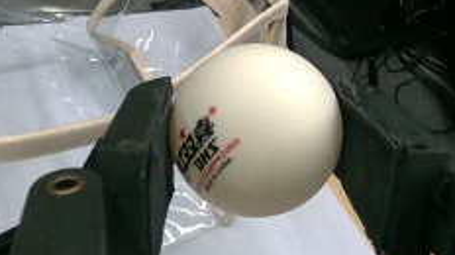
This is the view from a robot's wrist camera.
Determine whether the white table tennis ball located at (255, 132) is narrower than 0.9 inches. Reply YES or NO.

NO

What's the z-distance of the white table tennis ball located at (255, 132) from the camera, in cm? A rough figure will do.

8

